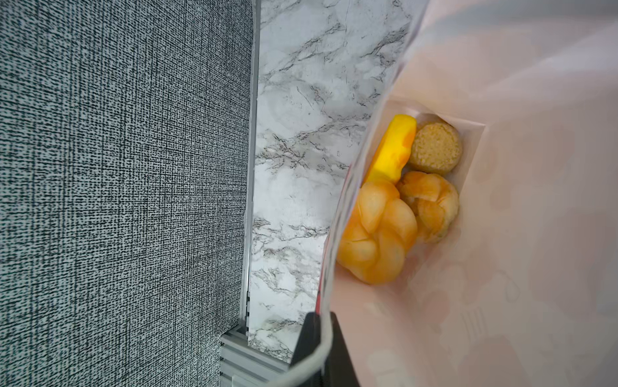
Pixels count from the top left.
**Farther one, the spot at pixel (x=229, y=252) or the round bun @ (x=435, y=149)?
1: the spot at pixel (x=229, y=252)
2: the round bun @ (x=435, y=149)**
1

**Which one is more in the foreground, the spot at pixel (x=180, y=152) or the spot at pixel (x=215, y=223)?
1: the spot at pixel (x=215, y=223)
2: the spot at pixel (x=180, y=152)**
2

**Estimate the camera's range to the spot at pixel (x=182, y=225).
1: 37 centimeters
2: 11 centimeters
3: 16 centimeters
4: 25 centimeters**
1

